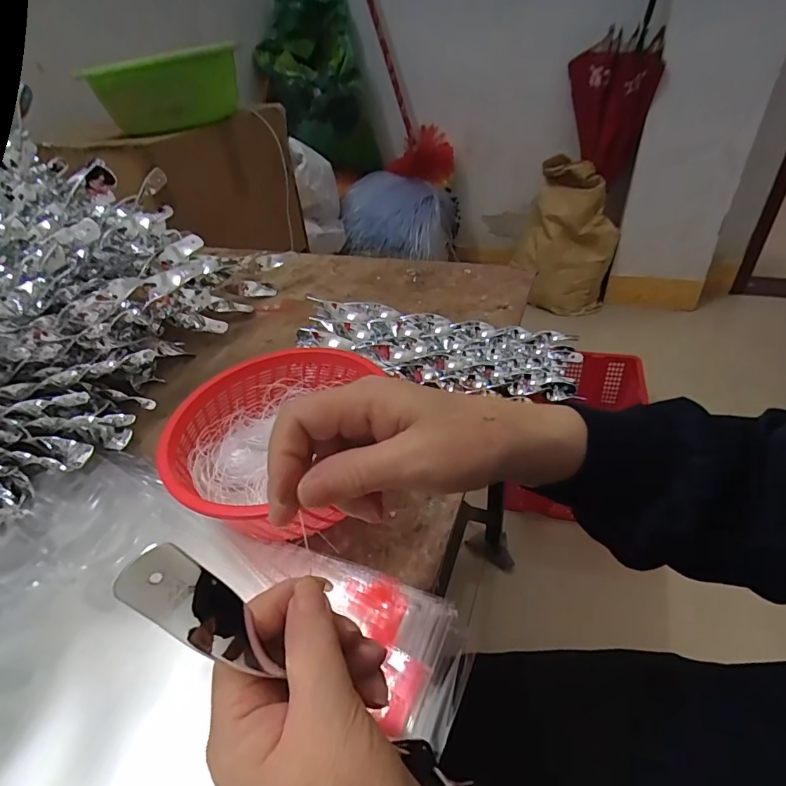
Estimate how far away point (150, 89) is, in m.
0.82
